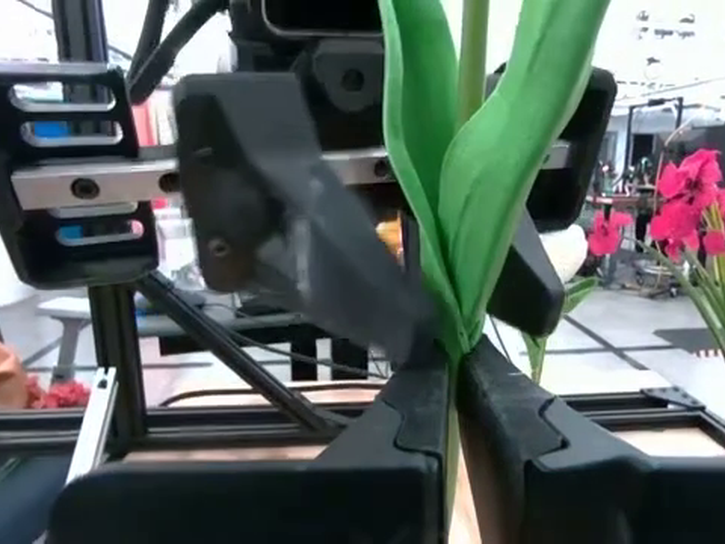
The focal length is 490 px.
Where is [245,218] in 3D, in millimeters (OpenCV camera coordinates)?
(-30, -14, 129)

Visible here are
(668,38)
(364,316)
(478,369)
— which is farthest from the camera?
(668,38)

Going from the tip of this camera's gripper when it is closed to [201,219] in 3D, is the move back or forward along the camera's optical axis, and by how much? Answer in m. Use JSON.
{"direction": "forward", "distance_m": 0.028}

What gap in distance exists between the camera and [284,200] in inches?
4.75

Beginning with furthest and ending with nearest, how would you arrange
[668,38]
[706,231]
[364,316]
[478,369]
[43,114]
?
[668,38] > [706,231] > [43,114] > [364,316] > [478,369]

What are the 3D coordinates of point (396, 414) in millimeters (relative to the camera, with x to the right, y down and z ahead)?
(5, 20, 68)

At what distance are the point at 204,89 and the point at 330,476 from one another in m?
0.107

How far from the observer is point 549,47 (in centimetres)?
7.8

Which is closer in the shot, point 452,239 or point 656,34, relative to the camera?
point 452,239

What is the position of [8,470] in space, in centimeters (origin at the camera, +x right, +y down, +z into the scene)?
(-73.2, 41.3, 106.9)

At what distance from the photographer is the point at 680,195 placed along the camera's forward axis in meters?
0.305

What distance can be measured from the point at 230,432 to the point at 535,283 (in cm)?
58.2

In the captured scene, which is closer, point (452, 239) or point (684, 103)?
point (452, 239)

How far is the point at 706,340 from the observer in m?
3.075

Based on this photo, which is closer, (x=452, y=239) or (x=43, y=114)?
(x=452, y=239)

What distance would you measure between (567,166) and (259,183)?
0.385 ft

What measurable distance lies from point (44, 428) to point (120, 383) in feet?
0.509

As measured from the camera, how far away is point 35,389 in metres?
1.243

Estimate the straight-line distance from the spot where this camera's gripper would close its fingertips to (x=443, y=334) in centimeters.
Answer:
1.2

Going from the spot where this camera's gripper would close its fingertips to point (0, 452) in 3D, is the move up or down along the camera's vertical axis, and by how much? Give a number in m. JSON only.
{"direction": "down", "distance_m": 0.194}

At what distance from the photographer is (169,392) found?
2.477 feet

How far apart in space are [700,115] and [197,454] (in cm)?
524.7

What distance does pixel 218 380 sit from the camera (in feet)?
2.618

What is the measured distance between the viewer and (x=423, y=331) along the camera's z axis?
98mm

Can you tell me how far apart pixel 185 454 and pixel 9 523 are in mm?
577

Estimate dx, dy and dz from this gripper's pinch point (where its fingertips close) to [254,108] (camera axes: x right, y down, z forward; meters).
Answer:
(-0.046, -0.058, 0.012)

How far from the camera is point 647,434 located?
60.7cm
